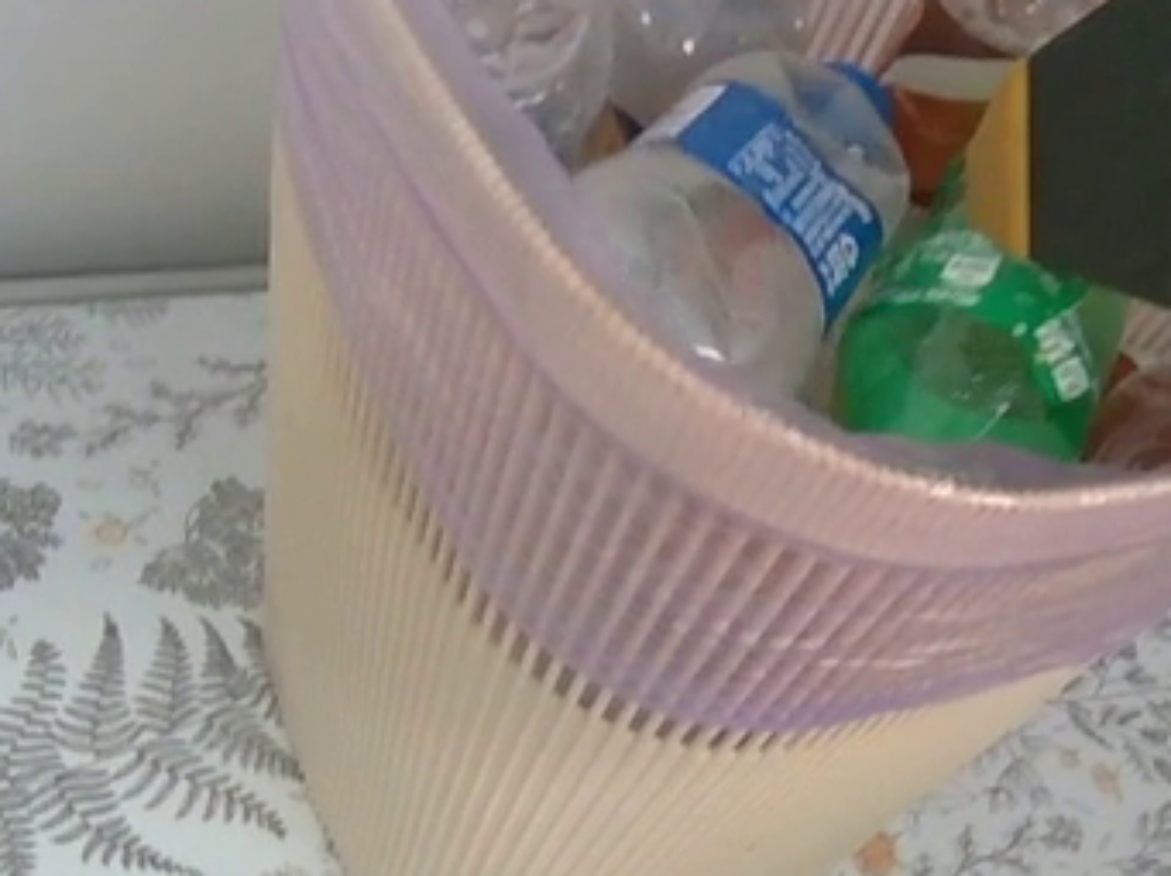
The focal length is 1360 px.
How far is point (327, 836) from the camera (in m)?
0.452
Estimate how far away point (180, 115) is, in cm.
54.4
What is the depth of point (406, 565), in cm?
30.1
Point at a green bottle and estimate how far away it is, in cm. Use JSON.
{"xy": [973, 348], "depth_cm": 29.5}
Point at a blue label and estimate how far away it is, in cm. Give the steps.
Position in the image: (736, 128)
Edges: (695, 99), (860, 274)
Apparent size = √((860 − 695)² + (274 − 99)²) = 241 px
Physical size ≈ 4.9 cm
Distance = focal length × physical size / apparent size = 1360 × 4.9 / 241 = 27.7 cm
